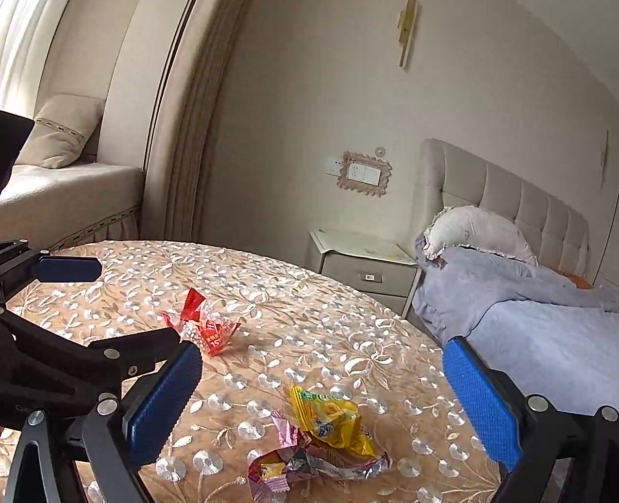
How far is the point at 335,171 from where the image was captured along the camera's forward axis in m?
1.475

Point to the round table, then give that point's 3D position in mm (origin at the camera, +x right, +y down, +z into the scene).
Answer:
(323,321), at (22, 109, 460)

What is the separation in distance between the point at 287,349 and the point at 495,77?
1.967 m

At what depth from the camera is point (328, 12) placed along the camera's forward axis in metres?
1.193

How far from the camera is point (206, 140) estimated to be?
52.14 inches

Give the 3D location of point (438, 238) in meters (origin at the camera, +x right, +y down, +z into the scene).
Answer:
(0.583, -0.064, 1.273)

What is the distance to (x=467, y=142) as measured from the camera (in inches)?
58.08

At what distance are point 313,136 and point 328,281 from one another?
1005mm

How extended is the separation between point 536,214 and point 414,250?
1.056 metres

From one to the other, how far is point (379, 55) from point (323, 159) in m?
0.665

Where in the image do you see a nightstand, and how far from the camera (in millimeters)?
(364, 267), 1263 millimeters

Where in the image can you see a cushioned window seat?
(56, 190)

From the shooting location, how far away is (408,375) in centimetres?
35.8

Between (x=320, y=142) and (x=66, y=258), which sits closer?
(x=66, y=258)

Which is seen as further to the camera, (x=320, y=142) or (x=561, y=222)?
(x=561, y=222)

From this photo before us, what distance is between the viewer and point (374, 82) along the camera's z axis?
1.345 meters

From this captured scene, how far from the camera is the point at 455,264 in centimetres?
112.6

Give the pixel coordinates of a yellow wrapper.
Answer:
(330, 419)

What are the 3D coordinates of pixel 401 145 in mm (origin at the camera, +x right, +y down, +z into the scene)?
(478, -561, 1460)

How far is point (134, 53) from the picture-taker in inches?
32.28

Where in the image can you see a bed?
(590, 344)

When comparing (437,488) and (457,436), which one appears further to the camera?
(457,436)

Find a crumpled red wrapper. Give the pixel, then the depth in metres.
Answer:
(205, 322), 0.319 metres
